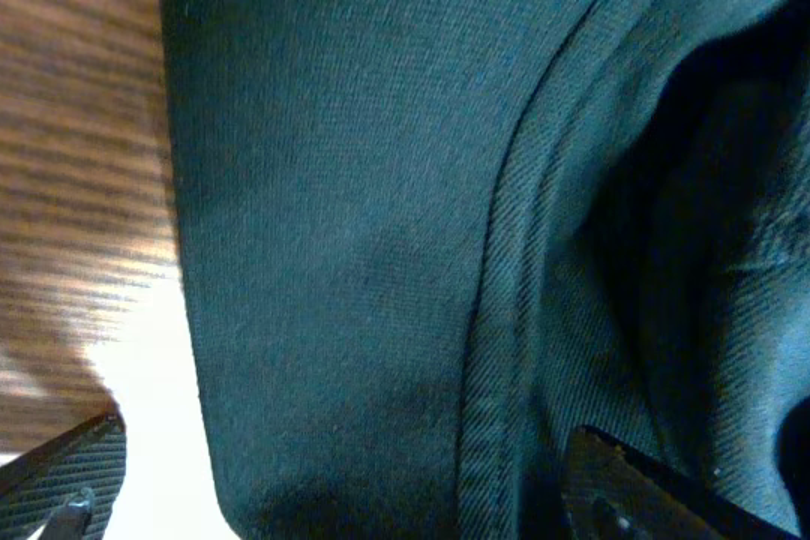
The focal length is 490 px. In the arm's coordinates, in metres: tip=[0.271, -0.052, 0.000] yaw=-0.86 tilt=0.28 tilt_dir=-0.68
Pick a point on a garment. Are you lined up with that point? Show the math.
Garment: pixel (500, 195)
Spot straight below the gripper: (335, 428)
Offset right in the picture ≈ 0.030 m
Offset up in the picture ≈ 0.047 m
Picture right, in the arm's axes = (cos(yaw), sin(yaw)) = (cos(-0.86), sin(-0.86)) = (0.652, -0.758)
Picture up, in the arm's axes = (-sin(yaw), cos(yaw)) = (0.758, 0.652)
Move = offset right × picture right + offset up × picture up = 0.030 × (0.652, -0.758) + 0.047 × (0.758, 0.652) = (0.055, 0.008) m
New position = tip + move = (0.271, -0.052) + (0.055, 0.008) = (0.326, -0.044) m
Distance to move = √(0.055² + 0.008²) = 0.056 m
Lined up (within 0.02 m)? 0.056 ≥ 0.02, so no
